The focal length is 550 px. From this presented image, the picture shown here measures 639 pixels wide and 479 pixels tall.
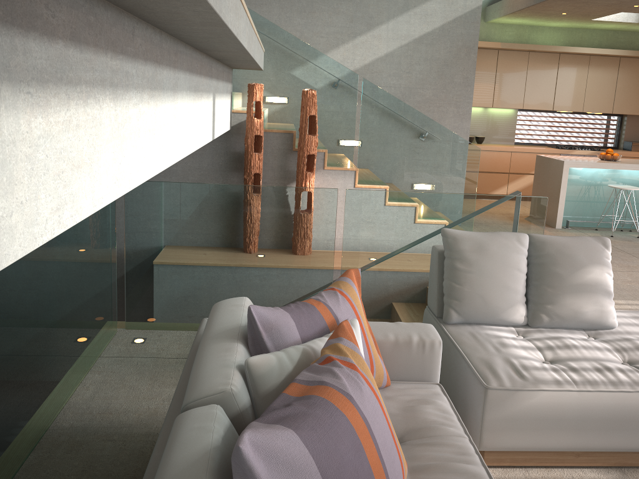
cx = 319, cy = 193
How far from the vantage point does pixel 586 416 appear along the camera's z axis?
2318mm

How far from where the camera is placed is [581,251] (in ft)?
9.74

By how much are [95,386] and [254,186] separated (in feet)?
4.68

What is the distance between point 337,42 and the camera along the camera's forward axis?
22.0 feet

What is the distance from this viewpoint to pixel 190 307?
357cm

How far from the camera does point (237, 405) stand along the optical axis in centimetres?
148

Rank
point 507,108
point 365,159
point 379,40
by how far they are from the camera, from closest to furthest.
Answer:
1. point 365,159
2. point 379,40
3. point 507,108

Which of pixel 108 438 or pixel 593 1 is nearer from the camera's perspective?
pixel 108 438

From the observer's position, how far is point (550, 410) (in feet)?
7.55

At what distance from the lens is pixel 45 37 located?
115 centimetres

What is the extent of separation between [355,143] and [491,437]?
4893 millimetres

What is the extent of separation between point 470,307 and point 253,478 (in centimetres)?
201

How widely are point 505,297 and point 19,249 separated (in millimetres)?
2445

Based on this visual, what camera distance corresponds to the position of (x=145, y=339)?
344 cm

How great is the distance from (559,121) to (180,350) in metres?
8.67

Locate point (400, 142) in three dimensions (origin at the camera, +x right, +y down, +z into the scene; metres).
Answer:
(0.82, -0.52, 5.62)

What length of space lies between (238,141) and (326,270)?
2.27 m

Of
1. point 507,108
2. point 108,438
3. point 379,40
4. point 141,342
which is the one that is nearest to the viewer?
point 108,438

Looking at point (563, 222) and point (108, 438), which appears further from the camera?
point (563, 222)

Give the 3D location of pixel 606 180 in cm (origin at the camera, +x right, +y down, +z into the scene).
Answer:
(384, -17, 739)

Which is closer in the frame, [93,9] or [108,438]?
[93,9]

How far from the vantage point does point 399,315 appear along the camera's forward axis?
367 centimetres

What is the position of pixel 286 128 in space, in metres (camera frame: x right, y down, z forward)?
(-0.33, -0.65, 5.52)
